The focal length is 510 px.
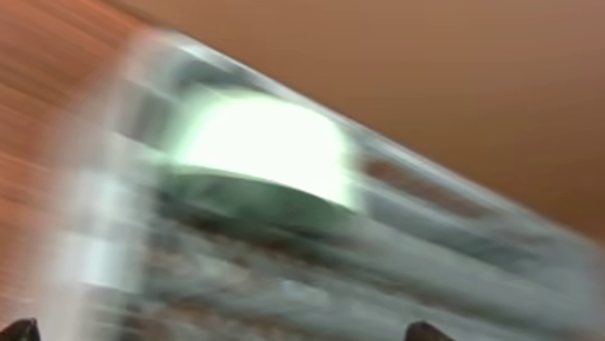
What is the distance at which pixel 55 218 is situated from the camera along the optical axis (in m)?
0.27

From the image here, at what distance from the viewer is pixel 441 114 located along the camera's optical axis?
491mm

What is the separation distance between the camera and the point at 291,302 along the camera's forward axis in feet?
1.19

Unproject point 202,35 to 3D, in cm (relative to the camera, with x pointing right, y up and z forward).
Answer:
(-7.9, 10.6, 38.8)

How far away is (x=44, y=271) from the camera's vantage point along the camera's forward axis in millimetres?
252

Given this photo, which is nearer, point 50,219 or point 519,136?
point 50,219

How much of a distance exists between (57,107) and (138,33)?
3.62 inches

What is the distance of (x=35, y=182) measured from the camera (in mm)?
274

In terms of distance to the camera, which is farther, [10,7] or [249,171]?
[10,7]

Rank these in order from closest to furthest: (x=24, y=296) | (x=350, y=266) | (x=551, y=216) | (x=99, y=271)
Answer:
(x=99, y=271)
(x=24, y=296)
(x=350, y=266)
(x=551, y=216)

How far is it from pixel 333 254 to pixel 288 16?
182 millimetres

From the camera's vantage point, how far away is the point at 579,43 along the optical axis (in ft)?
1.32

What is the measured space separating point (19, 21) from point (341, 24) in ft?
0.73

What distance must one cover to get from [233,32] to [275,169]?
0.19 metres

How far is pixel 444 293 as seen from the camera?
0.47m

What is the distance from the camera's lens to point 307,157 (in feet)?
0.81

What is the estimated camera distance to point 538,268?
0.54m

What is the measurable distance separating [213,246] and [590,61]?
32.0cm

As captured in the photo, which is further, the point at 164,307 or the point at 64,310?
the point at 164,307

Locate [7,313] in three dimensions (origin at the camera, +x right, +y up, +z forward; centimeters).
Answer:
(-15.3, -7.5, 24.4)

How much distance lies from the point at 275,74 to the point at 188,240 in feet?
0.58

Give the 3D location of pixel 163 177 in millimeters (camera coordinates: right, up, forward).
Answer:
(-82, -4, 290)

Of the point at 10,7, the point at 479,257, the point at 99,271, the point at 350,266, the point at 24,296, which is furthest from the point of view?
the point at 479,257
